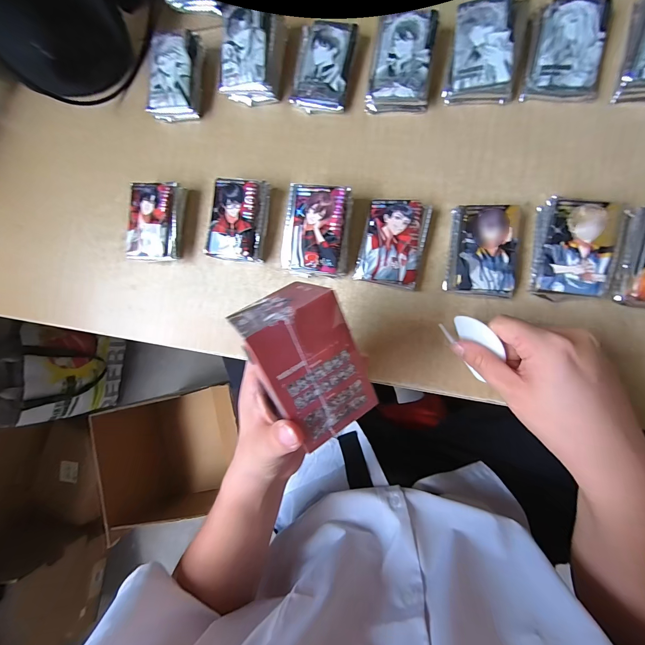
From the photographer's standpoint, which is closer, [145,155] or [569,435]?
[569,435]

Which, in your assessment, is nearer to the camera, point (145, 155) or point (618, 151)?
point (618, 151)

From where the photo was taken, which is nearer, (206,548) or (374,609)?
(374,609)

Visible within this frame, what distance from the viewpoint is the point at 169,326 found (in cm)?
36.8

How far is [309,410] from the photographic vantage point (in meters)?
0.206

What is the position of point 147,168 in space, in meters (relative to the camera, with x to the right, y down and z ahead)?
(-0.222, -0.196, 0.388)

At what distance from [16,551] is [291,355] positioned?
4.445 feet

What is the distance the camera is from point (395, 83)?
319 millimetres

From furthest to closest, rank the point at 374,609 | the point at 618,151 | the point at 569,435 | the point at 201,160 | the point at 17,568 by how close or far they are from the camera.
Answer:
1. the point at 17,568
2. the point at 201,160
3. the point at 618,151
4. the point at 374,609
5. the point at 569,435

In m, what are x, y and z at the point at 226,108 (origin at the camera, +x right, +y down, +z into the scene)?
(-0.118, -0.265, 0.378)

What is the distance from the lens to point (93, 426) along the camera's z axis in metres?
0.727

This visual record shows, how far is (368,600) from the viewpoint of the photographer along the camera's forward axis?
27.3 cm

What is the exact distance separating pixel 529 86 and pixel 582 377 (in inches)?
11.75

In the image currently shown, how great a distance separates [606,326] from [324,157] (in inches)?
13.53

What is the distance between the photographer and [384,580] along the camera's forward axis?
29.2 centimetres

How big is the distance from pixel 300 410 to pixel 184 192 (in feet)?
1.034

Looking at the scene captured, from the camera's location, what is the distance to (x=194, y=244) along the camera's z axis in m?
0.376

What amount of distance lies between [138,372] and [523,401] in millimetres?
1136

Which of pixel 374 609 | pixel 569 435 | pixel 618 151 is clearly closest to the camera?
pixel 569 435

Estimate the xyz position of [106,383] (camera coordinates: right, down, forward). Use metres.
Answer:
(-0.690, 0.196, 0.974)

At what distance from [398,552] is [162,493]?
78.1 cm

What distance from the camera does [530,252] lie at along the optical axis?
0.999ft

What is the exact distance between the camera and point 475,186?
32.3 cm
